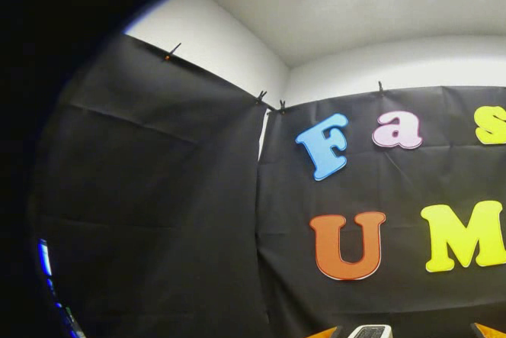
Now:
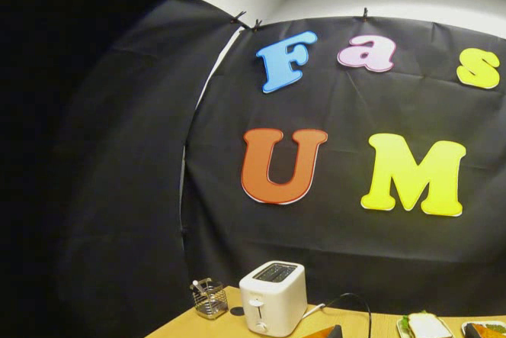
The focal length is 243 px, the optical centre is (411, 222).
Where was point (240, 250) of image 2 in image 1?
[327, 321]
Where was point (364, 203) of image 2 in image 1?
[429, 268]
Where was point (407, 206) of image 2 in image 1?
[464, 263]
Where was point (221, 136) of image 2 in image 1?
[287, 224]
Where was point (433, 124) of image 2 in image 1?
[470, 188]
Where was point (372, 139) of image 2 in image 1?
[423, 212]
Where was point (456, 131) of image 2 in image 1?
[490, 190]
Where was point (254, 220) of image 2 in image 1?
[336, 295]
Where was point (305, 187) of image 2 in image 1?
[375, 262]
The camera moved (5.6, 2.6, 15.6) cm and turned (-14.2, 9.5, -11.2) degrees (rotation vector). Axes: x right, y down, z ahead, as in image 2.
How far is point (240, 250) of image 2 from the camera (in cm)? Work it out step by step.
Match in image 1: (327, 321)
Lens distortion: too large to triangulate
Estimated depth ≈ 71.1 cm
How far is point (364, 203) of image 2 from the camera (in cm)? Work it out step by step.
Match in image 1: (429, 268)
Lens distortion: too large to triangulate
Estimated depth ≈ 79.1 cm
